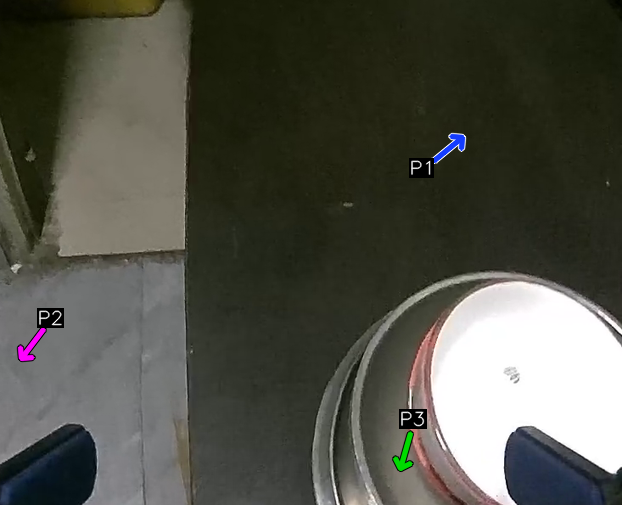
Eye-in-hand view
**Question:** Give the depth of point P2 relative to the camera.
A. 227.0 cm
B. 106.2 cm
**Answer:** B

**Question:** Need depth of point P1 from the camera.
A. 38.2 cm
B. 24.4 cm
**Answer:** A

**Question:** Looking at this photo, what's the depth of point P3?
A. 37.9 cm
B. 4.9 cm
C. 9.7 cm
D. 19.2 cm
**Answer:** D

